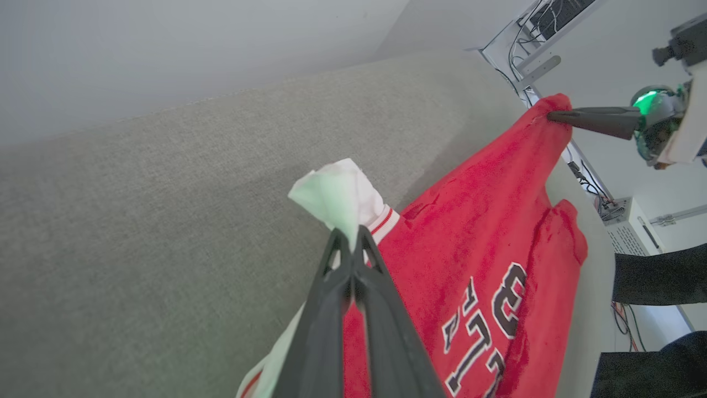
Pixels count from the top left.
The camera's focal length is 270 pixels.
- The surface at column 283, row 36 vs the surface at column 233, row 323: is the first one nearer the camera?
= no
- The surface at column 309, row 164 vs the surface at column 292, row 241: is the first one nearer the camera?
= no
- The surface at column 453, row 281 vs the surface at column 121, row 78: is the first one nearer the camera?
= yes
- Q: distance between the surface at column 233, row 323 and the surface at column 309, row 164? Use cm.
= 14.2
- The surface at column 121, row 78 and the surface at column 292, row 241: distance? Use cm.
= 27.6
